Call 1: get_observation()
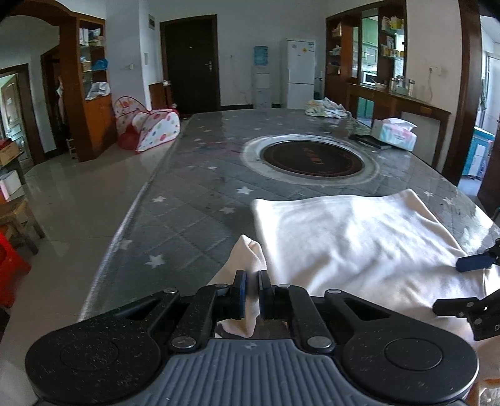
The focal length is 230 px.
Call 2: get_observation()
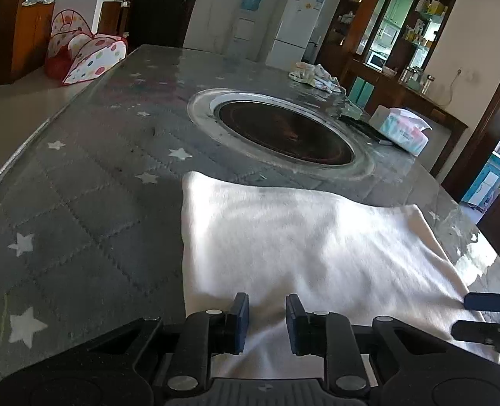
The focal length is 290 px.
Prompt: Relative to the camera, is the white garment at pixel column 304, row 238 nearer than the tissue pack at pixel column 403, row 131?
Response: Yes.

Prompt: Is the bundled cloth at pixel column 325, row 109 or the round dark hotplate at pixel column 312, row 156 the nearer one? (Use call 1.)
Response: The round dark hotplate.

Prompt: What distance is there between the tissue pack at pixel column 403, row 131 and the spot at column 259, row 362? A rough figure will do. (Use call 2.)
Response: Roughly 60cm.

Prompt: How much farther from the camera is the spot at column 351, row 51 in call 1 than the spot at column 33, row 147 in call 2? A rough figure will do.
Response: 275cm.

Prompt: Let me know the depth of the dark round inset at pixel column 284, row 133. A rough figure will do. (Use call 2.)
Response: Roughly 44cm.

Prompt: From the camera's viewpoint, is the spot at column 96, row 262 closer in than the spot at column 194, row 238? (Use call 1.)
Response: No.

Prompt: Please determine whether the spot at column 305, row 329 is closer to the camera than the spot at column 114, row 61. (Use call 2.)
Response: Yes.

